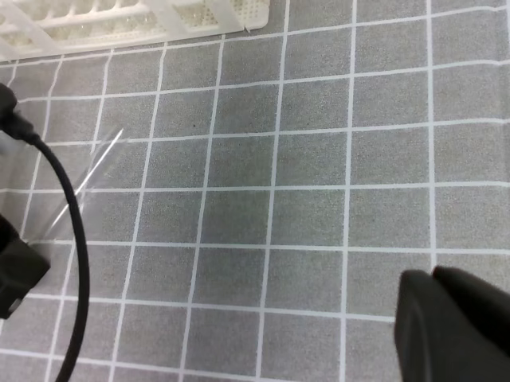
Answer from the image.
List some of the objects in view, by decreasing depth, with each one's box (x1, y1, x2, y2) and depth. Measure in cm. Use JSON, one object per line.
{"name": "white plastic rack", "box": [0, 0, 270, 60], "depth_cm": 38.3}
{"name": "clear plastic tube", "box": [27, 128, 126, 242], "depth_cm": 35.7}

